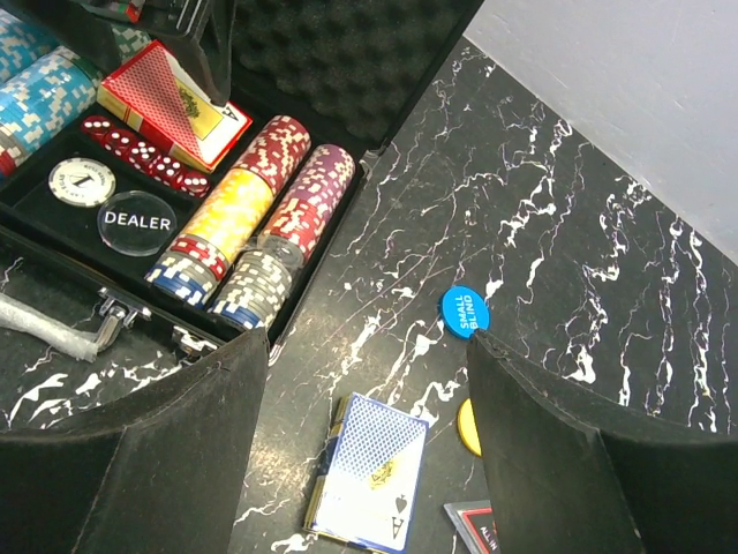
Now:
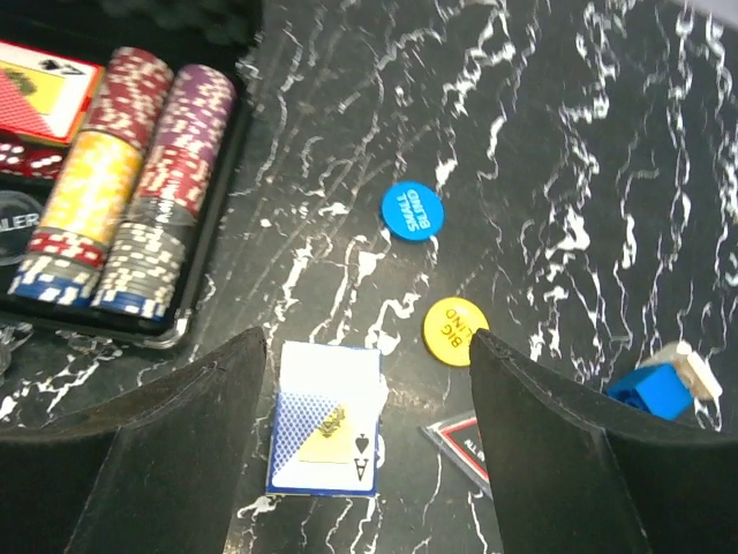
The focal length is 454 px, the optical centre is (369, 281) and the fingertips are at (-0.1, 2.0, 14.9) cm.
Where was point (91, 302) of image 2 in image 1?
[210, 309]
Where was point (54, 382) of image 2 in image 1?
[139, 372]
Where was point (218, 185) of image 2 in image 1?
[321, 243]
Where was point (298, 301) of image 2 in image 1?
[361, 361]
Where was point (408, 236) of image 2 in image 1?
[459, 331]
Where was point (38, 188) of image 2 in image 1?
[179, 200]
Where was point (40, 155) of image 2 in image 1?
[192, 174]
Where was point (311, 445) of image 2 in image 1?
[358, 493]
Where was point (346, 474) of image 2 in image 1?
[383, 530]
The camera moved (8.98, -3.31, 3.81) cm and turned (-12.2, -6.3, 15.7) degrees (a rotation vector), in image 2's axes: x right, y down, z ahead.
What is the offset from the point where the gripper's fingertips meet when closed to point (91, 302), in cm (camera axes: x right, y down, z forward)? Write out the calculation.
Same point in image 1: (210, 309)
Lens distortion: small
Corrected for the turn = (210, 309) rotated by (12.2, 6.3, -15.7) degrees = (264, 248)
Shift in x = 264 − 91 = 173 px
Pixels from centre = 264 − 369 = -105 px
Depth = (focal length × move right − pixels from centre × move ahead) ÷ shift = (454 × 8.98 − (-105) × 3.81) ÷ 173 = (4076.92 − (-400.05)) ÷ 173 = 4476.97 ÷ 173 = 25.9 cm
Right of the camera ≈ -16.1 cm
Down from the camera ≈ 1.2 cm
Offset = (right, down, depth) − fingertips = (-16.1, 1.2, 25.9) − (-0.1, 2.0, 14.9) = (-16.0, -0.8, 11.0) cm
Between the fingers? no
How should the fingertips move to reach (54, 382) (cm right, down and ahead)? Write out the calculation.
Same point in image 1: (139, 372)
Lens distortion: small
Corrected for the turn = (139, 372) rotated by (12.2, 6.3, -15.7) degrees = (222, 321)
Shift in x = 222 − 54 = 168 px
Pixels from centre = 222 − 369 = -147 px
Depth = (focal length × move right − pixels from centre × move ahead) ÷ shift = (454 × 8.98 − (-147) × 3.81) ÷ 168 = (4076.92 − (-560.07)) ÷ 168 = 4636.99 ÷ 168 = 27.6 cm
Right of the camera ≈ -19.4 cm
Down from the camera ≈ 6.2 cm
Offset = (right, down, depth) − fingertips = (-19.4, 6.2, 27.6) − (-0.1, 2.0, 14.9) = (-19.3, 4.2, 12.7) cm
Between the fingers? no
